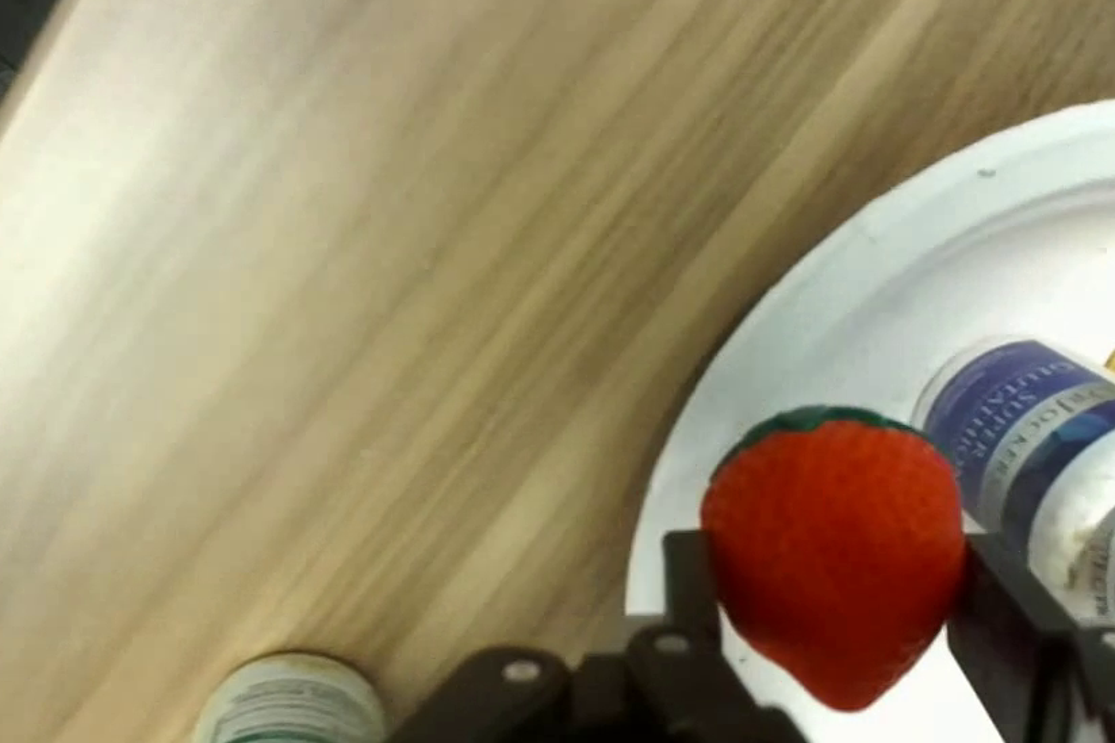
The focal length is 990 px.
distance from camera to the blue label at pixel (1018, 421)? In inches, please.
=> about 7.9 in
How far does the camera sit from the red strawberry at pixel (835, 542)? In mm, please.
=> about 149 mm
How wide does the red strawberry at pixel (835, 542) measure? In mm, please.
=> about 43 mm
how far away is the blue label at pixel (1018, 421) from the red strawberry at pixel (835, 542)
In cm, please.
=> about 7.3 cm
